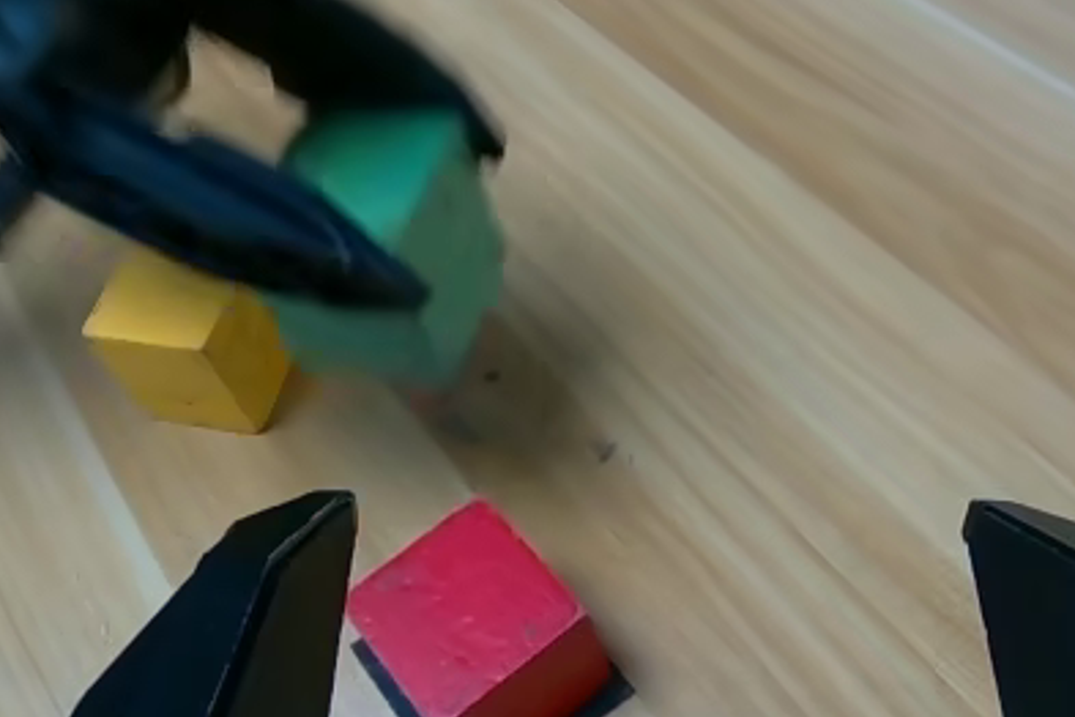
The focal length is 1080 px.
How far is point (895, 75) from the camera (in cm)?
35.3
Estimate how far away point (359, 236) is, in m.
0.206
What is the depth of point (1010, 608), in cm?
11.9
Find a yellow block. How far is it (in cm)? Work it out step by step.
Position in the image: (190, 340)
Edges: (92, 311), (285, 387)
Size in pixels = √((285 - 92)² + (387 - 311)²) = 207 px
Real size ≈ 5.5 cm
Distance from the camera = focal length · real size / size in pixels = 1080 · 5.5 / 207 = 28.7 cm
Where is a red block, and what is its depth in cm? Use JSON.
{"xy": [485, 636], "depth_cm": 22.8}
